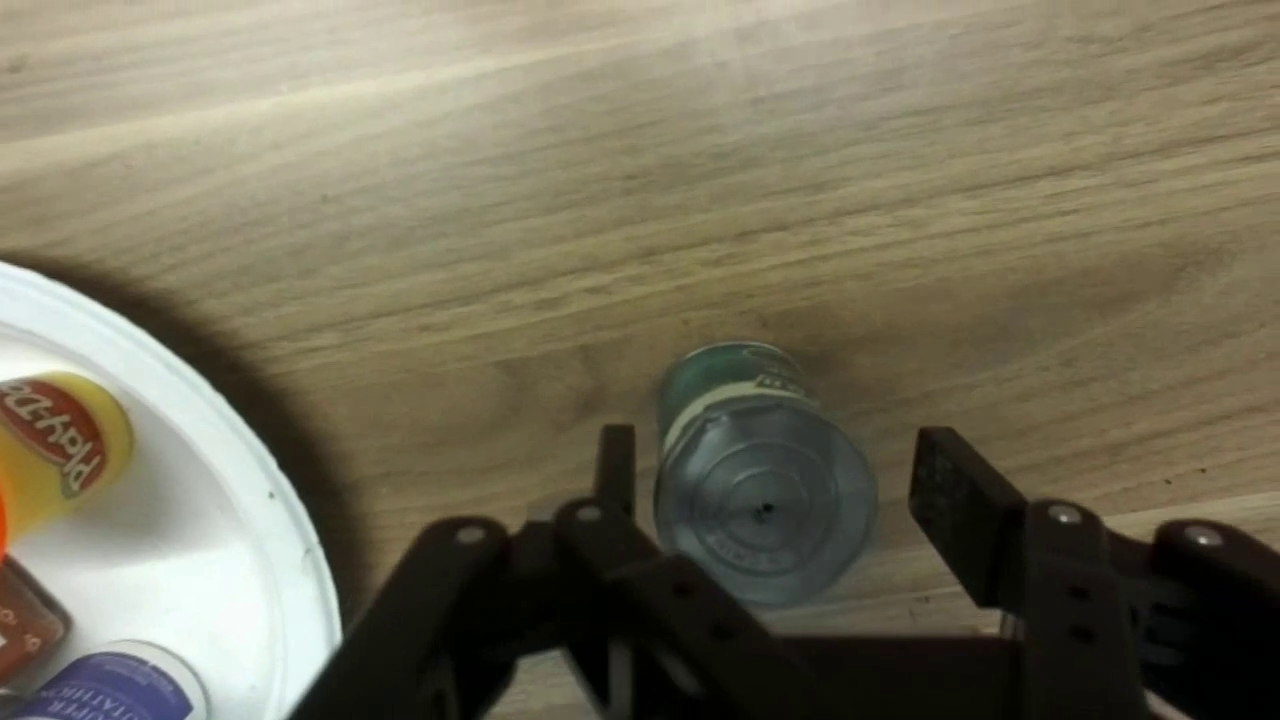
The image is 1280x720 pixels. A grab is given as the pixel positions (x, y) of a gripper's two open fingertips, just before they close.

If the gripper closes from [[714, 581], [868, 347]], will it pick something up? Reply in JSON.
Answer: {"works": true}

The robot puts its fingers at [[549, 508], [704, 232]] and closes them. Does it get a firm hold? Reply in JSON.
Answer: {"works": false, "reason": "slips"}

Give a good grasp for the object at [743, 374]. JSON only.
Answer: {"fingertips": [[620, 493], [886, 407]]}

